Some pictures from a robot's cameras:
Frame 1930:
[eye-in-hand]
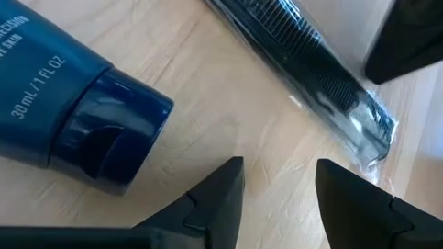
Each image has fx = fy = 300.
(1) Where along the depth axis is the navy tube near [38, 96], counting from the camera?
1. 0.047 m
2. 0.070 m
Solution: 2
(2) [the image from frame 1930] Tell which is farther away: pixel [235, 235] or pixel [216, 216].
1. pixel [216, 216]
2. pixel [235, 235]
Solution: 2
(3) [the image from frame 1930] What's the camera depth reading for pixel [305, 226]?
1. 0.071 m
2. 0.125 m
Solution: 2
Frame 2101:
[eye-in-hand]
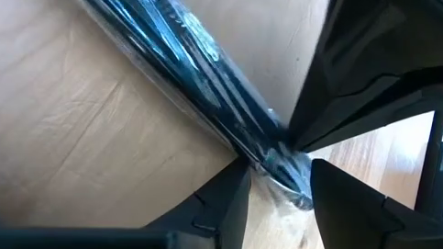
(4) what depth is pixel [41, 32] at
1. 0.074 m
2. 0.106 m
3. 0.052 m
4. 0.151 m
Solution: 1
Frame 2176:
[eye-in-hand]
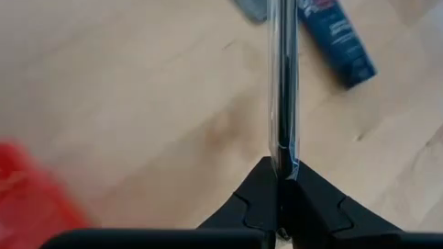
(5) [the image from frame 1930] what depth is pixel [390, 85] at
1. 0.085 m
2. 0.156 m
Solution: 2
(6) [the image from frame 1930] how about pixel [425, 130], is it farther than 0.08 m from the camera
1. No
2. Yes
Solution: 2
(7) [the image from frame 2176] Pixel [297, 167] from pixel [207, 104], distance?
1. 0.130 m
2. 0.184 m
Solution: 1
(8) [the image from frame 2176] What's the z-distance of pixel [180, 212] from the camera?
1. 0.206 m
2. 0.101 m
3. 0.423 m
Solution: 1
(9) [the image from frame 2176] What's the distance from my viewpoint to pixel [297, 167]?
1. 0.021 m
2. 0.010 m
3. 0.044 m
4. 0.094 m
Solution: 4
